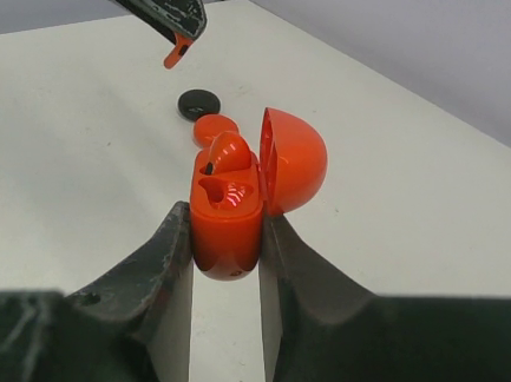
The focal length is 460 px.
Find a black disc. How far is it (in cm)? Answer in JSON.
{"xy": [198, 103], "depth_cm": 52.1}
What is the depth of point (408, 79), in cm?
68.9
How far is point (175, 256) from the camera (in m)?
0.10
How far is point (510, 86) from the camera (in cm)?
58.0
